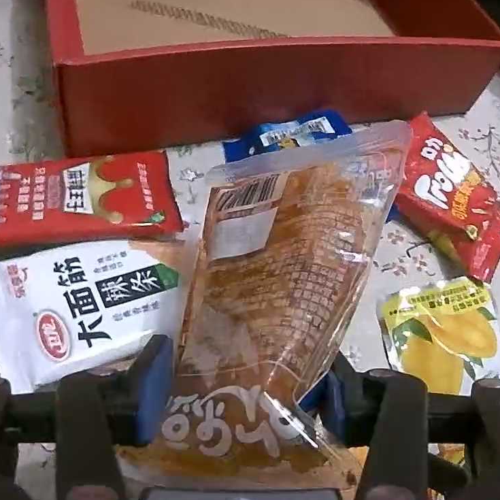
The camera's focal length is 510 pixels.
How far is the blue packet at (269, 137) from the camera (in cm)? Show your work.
Real span ≈ 7.3 cm
Endpoints: (223, 148), (344, 122)
Span in the image = sqrt((344 - 223)^2 + (148 - 122)^2) = 124 px
Depth = focal length * real span / span in the image = 510 * 7.3 / 124 = 30.0 cm
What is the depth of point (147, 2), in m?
0.346
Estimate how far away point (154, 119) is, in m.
0.253
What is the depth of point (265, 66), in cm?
24.5
